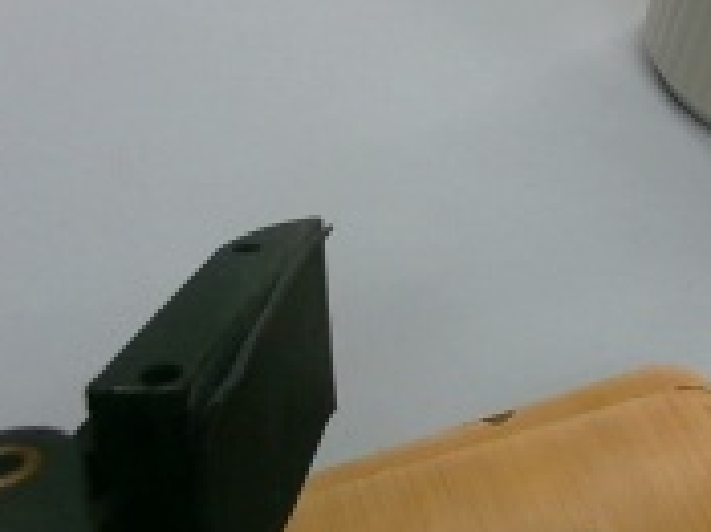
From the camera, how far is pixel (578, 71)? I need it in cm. Depth: 23.9 centimetres.
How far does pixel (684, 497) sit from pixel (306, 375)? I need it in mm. Roughly 83 millimetres in a straight line.
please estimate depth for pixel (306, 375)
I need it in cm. 9.5 centimetres, roughly.
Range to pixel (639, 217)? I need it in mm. The depth is 203 millimetres.
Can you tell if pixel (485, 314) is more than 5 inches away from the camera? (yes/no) Yes.
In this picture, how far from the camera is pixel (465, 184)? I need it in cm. Close to 20.7 centimetres.
